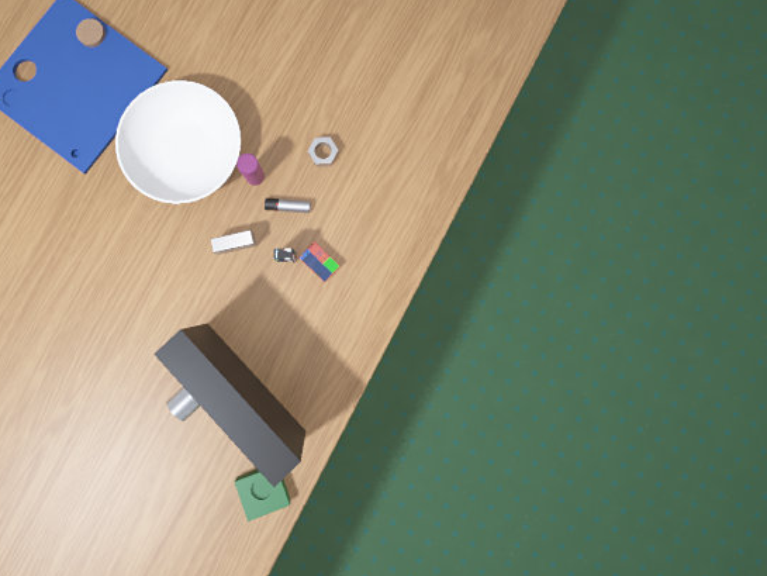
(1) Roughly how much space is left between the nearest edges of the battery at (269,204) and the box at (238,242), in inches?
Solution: 1.5 inches
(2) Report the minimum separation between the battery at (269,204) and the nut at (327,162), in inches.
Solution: 2.1 inches
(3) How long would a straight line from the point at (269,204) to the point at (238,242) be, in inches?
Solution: 2.9 inches
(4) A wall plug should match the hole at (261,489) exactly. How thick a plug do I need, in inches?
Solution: 1.1 inches
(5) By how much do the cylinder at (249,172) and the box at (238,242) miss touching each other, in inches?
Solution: 2.8 inches
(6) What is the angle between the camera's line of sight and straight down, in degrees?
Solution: 5 degrees
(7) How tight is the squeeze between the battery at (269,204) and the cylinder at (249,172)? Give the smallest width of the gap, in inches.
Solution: 0.9 inches
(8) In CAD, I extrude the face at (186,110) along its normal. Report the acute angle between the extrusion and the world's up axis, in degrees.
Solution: 34 degrees
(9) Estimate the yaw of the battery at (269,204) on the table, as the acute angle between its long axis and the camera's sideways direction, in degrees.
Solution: 4 degrees
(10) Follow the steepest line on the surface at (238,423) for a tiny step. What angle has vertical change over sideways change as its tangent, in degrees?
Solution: 0 degrees
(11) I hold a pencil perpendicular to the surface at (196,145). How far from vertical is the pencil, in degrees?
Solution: 0 degrees
